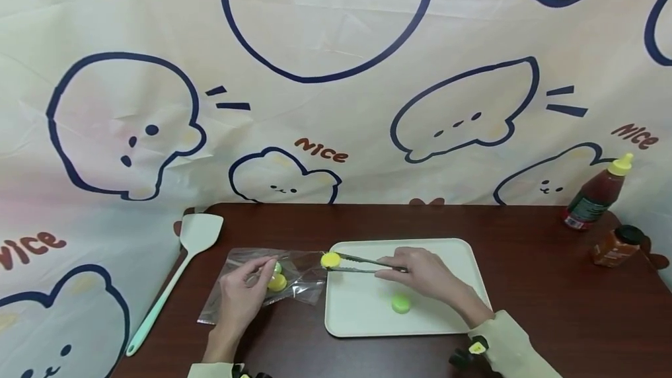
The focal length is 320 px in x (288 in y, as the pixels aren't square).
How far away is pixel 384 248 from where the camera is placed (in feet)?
2.02

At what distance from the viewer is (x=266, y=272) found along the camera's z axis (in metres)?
0.55

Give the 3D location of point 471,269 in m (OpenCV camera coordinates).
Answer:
(0.268, 0.177, 0.598)

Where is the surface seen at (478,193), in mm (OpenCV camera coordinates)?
(336, 11, 717)

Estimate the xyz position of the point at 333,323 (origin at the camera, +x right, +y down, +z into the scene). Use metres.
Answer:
(-0.003, 0.264, 0.552)

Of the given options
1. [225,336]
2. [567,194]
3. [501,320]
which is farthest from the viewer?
[567,194]

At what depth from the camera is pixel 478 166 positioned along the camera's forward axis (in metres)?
0.67

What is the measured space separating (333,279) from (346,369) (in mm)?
175

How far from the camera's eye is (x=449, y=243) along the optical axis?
638mm

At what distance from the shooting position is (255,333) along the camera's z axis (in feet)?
1.81

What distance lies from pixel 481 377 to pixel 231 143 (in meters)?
0.65

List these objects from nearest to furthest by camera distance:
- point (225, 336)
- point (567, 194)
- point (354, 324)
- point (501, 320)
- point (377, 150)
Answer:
point (501, 320) → point (225, 336) → point (354, 324) → point (377, 150) → point (567, 194)

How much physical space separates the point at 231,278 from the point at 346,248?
8.95 inches

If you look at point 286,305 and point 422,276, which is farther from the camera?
point 286,305

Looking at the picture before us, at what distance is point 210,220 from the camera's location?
2.360 ft

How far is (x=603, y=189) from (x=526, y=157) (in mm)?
165

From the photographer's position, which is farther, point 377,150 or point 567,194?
point 567,194

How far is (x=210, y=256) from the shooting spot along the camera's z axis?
0.70 metres

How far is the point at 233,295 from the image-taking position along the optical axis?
0.51 meters

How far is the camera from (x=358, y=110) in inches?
20.67

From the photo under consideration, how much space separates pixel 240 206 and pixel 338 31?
0.54 m

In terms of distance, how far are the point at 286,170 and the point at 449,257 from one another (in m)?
0.39

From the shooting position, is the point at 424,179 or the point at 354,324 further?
the point at 424,179
